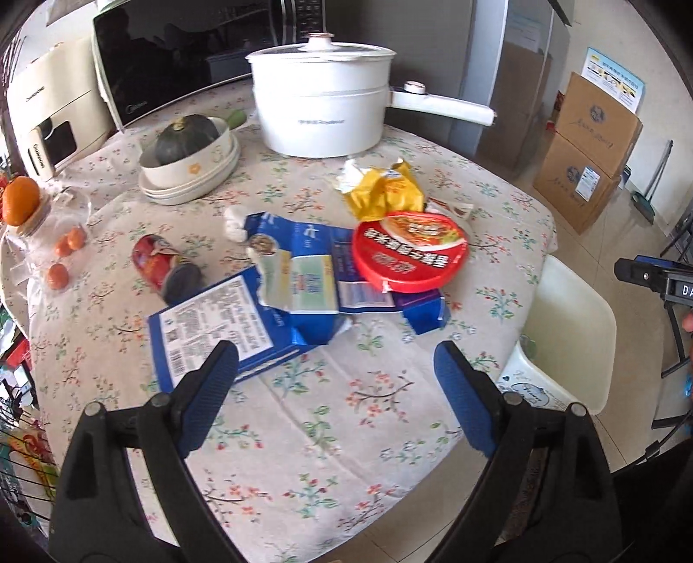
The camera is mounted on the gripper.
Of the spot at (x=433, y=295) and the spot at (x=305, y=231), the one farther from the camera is the spot at (x=305, y=231).
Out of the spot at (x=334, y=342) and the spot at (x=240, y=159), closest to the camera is the spot at (x=334, y=342).
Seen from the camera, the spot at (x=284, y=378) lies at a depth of 8.2 in.
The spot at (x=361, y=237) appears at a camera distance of 10.4 in.
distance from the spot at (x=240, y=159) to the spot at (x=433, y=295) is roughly 14.8 in
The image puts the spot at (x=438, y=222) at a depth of 10.7 in.
